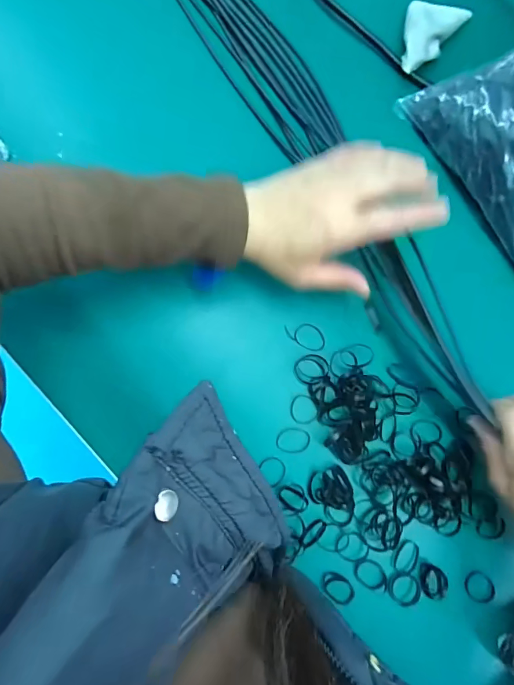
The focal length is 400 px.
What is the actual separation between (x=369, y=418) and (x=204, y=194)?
234 millimetres

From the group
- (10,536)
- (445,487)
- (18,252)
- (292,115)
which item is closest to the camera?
(10,536)

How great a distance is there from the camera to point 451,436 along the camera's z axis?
364 mm

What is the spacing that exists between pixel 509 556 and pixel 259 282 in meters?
0.345

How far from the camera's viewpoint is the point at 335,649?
216 millimetres

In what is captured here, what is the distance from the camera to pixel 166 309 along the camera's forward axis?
14.61 inches

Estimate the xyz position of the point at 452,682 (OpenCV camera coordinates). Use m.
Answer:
(0.183, 0.319, 0.365)

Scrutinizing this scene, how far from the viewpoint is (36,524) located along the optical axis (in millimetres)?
148

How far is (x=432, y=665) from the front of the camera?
37.2 cm

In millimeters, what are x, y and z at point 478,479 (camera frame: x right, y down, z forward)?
(207, 128, 365)

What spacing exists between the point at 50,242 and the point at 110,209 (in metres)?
0.044

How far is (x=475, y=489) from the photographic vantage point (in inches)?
14.33

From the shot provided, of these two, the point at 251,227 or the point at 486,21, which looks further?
the point at 486,21

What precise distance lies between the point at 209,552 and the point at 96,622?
63 millimetres

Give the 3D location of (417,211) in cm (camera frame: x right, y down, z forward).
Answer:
(11.2, -9.1, 27.3)

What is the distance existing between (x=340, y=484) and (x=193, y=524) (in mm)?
221

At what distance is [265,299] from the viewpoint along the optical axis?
371 mm

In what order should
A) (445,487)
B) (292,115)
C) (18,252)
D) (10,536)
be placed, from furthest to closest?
(292,115)
(445,487)
(18,252)
(10,536)

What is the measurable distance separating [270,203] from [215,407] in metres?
0.176

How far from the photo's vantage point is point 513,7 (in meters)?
0.390

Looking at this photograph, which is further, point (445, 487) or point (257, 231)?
point (445, 487)

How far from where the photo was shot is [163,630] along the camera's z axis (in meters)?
0.121
